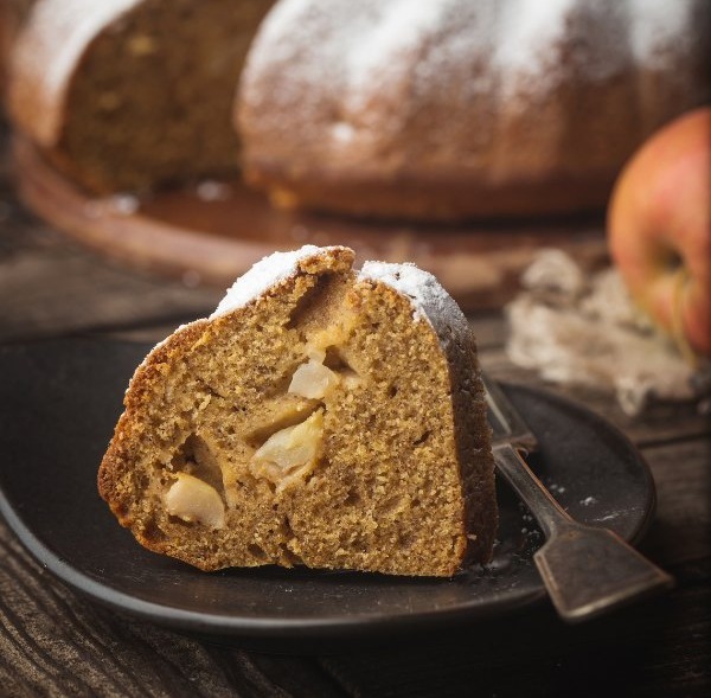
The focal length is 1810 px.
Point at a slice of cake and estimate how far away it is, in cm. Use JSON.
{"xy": [312, 427], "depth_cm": 39.5}
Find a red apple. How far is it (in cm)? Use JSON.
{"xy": [670, 230], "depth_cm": 57.6}
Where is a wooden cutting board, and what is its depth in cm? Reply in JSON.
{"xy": [255, 232], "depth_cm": 67.6}
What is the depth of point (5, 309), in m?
0.65
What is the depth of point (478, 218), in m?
0.67
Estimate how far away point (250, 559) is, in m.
0.40
